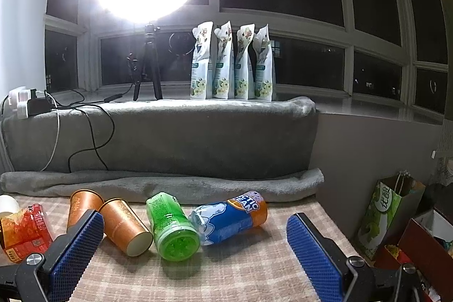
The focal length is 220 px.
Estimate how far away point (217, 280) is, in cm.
26.7
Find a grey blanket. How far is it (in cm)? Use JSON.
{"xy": [131, 186], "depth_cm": 44.7}
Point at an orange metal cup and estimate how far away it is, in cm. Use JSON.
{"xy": [125, 228], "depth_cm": 30.0}
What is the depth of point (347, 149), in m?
0.465
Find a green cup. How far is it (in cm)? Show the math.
Location: (177, 240)
Opposite edges: (153, 237), (186, 217)
Span in the image = √((186 − 153)² + (237 − 217)²) = 39 px
Real span ≈ 5.6 cm
Depth = focal length × real span ÷ span in the image = 220 × 5.6 ÷ 39 = 31.6 cm
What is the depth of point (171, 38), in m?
1.107
